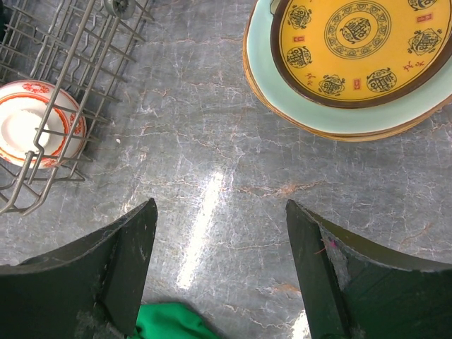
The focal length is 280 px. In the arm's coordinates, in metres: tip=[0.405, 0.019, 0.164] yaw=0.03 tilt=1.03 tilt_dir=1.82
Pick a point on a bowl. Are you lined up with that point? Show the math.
Bowl: pixel (25, 98)
Going straight down, the gripper lands at: (271, 206)
Offset right in the image ~ -0.265 m
Offset up in the image ~ 0.126 m
Image right, in the arm's axes = (cos(yaw), sin(yaw)) = (cos(0.03), sin(0.03)) = (1.000, 0.030)
Image up, in the arm's axes = (-sin(yaw), cos(yaw)) = (-0.030, 1.000)
Move = offset right * image right + offset up * image up = -0.265 * (1.000, 0.030) + 0.126 * (-0.030, 1.000) = (-0.269, 0.118) m
New position = tip + move = (0.405, 0.019) + (-0.269, 0.118) = (0.136, 0.137) m
Distance to move = sqrt((-0.269)**2 + 0.118**2) = 0.294 m
Lined up (within 0.02 m)? 0.294 >= 0.02, so no
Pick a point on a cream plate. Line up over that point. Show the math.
Cream plate: pixel (323, 119)
Going straight down, the gripper lands at: (271, 206)
Offset right in the image ~ 0.055 m
Offset up in the image ~ 0.076 m
Image right, in the arm's axes = (cos(yaw), sin(yaw)) = (cos(0.03), sin(0.03)) = (1.000, 0.030)
Image up, in the arm's axes = (-sin(yaw), cos(yaw)) = (-0.030, 1.000)
Move = offset right * image right + offset up * image up = 0.055 * (1.000, 0.030) + 0.076 * (-0.030, 1.000) = (0.053, 0.078) m
New position = tip + move = (0.405, 0.019) + (0.053, 0.078) = (0.458, 0.097) m
Distance to move = sqrt(0.053**2 + 0.078**2) = 0.094 m
Lined up before the move (within 0.02 m)? 0.094 >= 0.02, so no
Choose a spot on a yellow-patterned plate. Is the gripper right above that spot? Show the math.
Yellow-patterned plate: pixel (349, 54)
Going straight down, the gripper lands at: (271, 206)
Offset right in the image ~ 0.081 m
Offset up in the image ~ 0.137 m
Image right, in the arm's axes = (cos(yaw), sin(yaw)) = (cos(0.03), sin(0.03)) = (1.000, 0.030)
Image up, in the arm's axes = (-sin(yaw), cos(yaw)) = (-0.030, 1.000)
Move = offset right * image right + offset up * image up = 0.081 * (1.000, 0.030) + 0.137 * (-0.030, 1.000) = (0.077, 0.139) m
New position = tip + move = (0.405, 0.019) + (0.077, 0.139) = (0.482, 0.158) m
Distance to move = sqrt(0.077**2 + 0.139**2) = 0.159 m
Lined up (within 0.02 m)? 0.159 >= 0.02, so no
